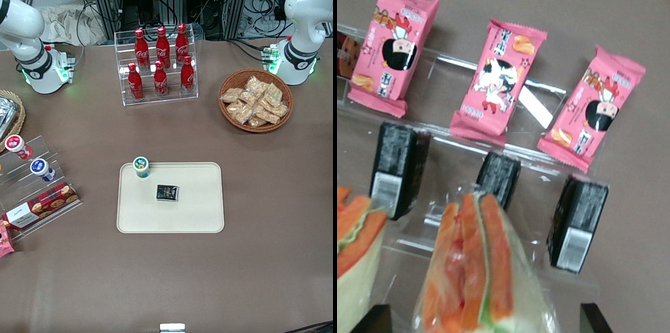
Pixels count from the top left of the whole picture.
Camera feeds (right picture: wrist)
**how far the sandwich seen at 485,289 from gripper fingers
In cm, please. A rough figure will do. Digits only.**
1

